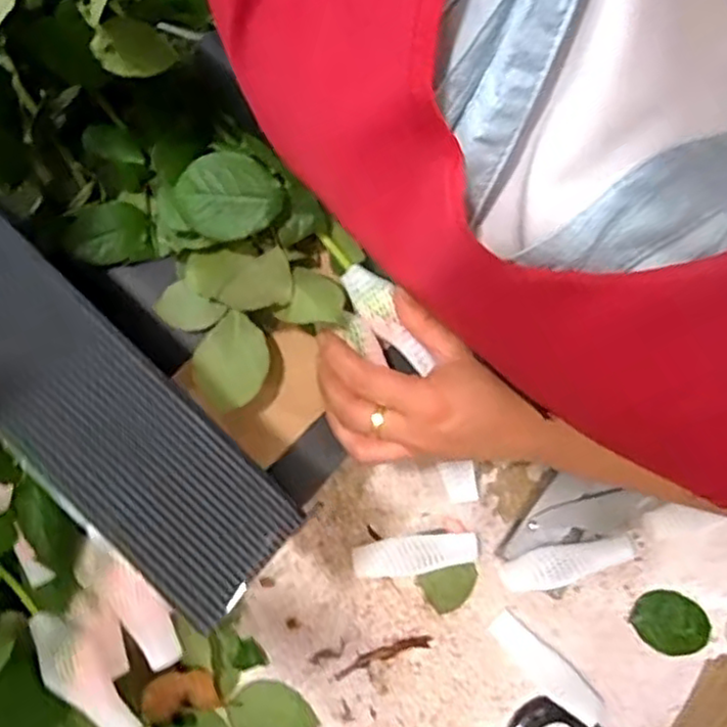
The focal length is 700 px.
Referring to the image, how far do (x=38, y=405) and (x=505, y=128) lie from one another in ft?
0.732

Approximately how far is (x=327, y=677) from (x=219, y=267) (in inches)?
11.55

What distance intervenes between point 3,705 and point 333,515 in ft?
0.758

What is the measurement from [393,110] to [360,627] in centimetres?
39.8

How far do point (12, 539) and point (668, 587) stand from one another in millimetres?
441

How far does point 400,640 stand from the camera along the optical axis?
0.509 meters

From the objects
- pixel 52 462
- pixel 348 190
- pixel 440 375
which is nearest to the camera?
pixel 348 190

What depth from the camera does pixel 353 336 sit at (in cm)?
40.9

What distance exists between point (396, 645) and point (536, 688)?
0.330 ft

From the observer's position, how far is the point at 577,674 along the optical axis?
516mm

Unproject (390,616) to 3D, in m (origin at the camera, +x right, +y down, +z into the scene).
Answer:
(0.017, 0.176, 0.513)

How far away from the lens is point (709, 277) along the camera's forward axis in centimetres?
19.9

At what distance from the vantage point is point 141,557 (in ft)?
0.950

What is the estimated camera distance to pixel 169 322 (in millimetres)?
425

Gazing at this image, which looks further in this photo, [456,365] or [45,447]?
[456,365]

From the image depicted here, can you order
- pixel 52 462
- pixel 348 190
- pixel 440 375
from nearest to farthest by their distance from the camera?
1. pixel 348 190
2. pixel 52 462
3. pixel 440 375

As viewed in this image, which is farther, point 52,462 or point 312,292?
point 312,292

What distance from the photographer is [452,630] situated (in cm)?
51.4

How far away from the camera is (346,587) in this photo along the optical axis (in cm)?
51.4

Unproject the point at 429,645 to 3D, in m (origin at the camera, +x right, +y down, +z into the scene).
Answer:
(0.044, 0.194, 0.509)

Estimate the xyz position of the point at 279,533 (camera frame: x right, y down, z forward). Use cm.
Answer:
(-3.7, 7.2, 30.7)

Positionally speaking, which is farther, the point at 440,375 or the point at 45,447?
the point at 440,375

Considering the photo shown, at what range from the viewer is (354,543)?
1.699 feet
